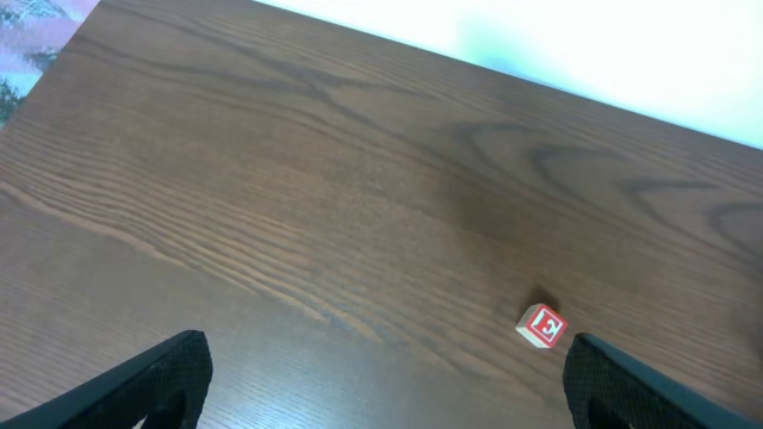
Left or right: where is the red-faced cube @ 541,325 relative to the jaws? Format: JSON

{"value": "right"}

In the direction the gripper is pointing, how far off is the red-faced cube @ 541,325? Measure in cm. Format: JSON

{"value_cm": 20.7}

